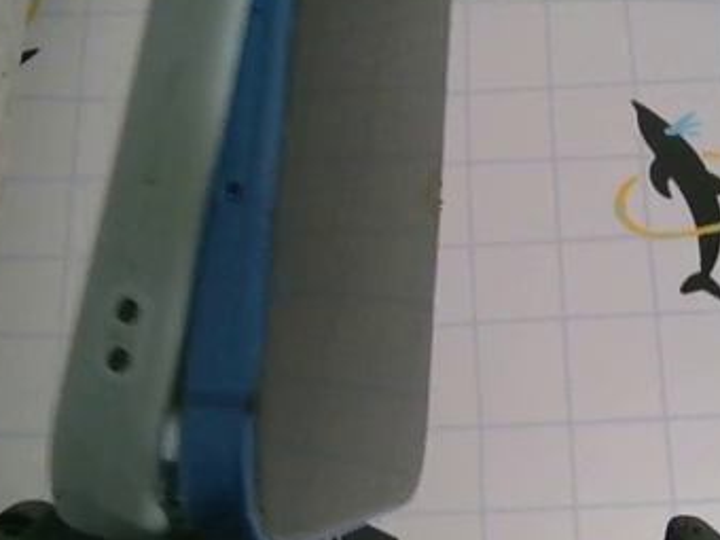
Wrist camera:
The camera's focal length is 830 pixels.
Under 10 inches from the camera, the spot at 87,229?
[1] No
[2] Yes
[1]

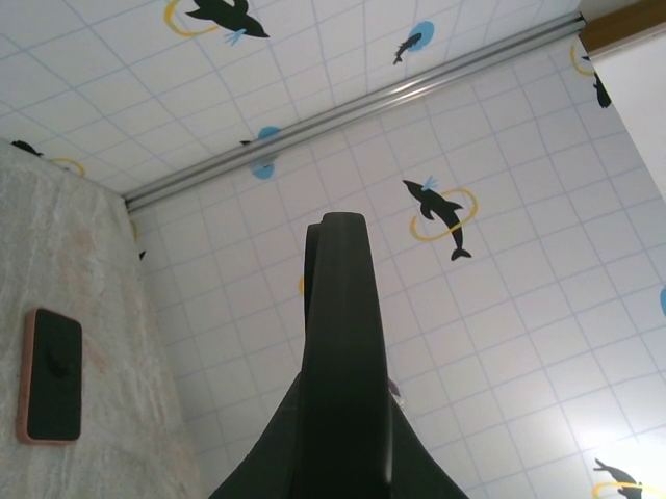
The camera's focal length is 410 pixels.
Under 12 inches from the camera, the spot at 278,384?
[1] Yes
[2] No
[2]

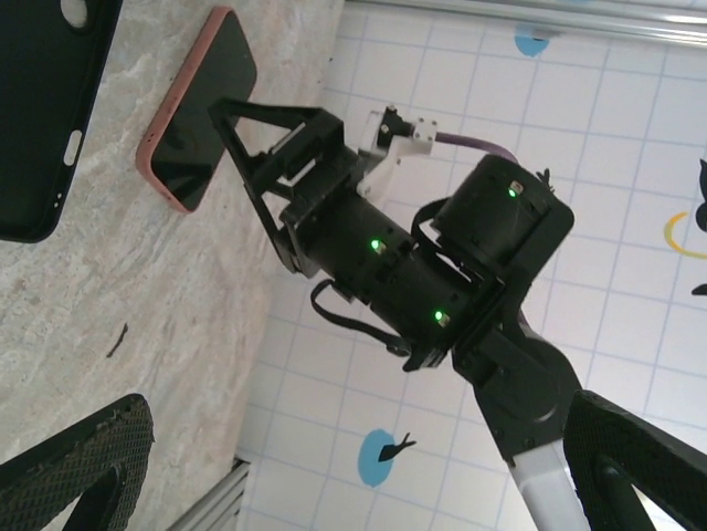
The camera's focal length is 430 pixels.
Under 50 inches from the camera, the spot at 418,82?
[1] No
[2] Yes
[2]

